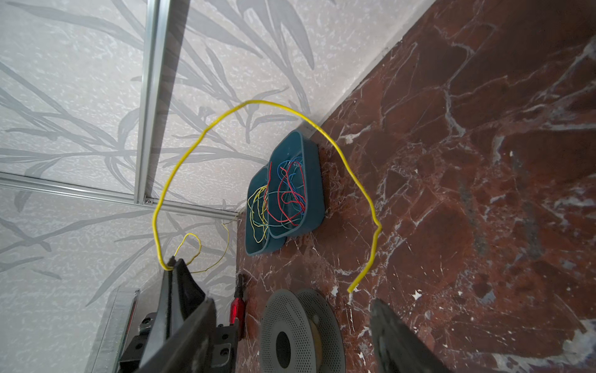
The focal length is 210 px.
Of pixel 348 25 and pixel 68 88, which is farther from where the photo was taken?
pixel 68 88

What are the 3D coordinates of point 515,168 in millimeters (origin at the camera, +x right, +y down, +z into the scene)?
(249, -20, 231)

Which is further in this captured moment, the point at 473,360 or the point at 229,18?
the point at 229,18

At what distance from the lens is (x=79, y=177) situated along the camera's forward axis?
700 millimetres

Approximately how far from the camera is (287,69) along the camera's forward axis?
0.471 meters

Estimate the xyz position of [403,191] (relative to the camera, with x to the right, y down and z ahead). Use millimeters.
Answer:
(179, 5, 332)

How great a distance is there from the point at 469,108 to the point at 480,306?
228mm

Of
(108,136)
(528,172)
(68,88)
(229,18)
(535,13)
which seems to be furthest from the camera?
(108,136)

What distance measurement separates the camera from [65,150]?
599 mm

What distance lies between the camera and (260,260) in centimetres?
69.8

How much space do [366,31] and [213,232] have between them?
869 mm

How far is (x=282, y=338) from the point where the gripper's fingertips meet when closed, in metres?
0.407

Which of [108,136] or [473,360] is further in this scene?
[108,136]

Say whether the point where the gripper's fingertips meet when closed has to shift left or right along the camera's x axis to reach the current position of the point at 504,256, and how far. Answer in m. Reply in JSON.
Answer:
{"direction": "right", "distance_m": 0.231}

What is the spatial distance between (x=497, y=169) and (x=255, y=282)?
659 millimetres

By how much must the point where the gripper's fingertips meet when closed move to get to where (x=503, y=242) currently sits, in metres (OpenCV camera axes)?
(0.233, 0.005, 0.133)

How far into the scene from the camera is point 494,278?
0.747 ft

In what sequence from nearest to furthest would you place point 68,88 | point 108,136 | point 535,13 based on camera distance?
point 535,13
point 68,88
point 108,136

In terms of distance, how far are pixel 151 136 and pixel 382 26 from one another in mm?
581

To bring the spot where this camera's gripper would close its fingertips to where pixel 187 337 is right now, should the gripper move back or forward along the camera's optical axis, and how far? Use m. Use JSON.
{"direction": "back", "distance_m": 0.024}

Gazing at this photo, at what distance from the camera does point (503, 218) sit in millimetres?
232

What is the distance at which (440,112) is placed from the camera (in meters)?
0.308

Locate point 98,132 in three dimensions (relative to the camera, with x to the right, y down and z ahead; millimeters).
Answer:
(-516, -139, 564)

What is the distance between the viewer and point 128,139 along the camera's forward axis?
0.593 meters

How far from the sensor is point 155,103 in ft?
1.524

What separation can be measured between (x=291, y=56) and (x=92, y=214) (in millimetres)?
834
